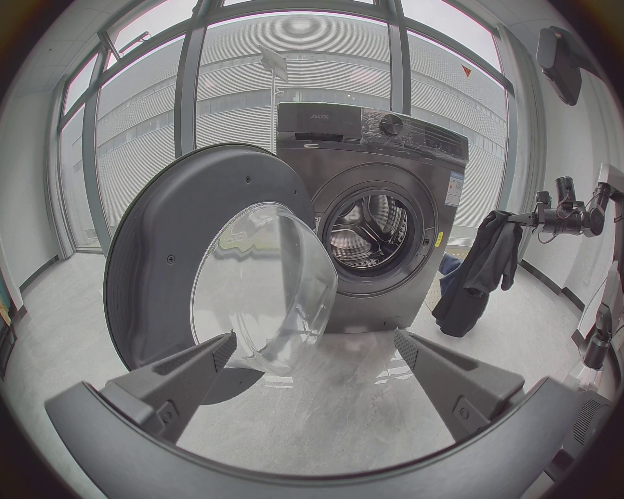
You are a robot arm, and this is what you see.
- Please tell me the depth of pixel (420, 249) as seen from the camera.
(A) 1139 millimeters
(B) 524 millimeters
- B
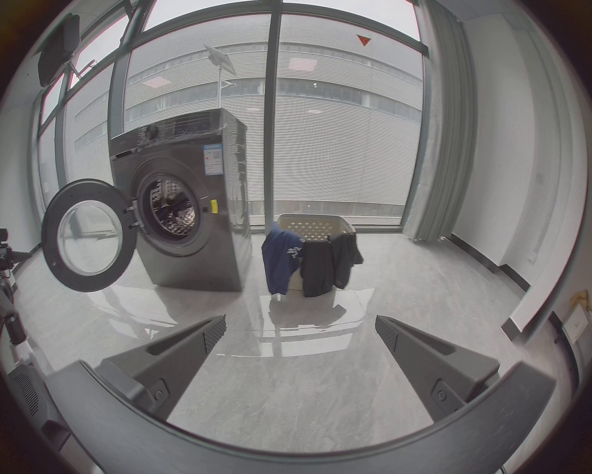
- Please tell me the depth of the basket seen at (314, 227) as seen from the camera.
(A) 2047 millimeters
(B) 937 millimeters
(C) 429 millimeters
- B
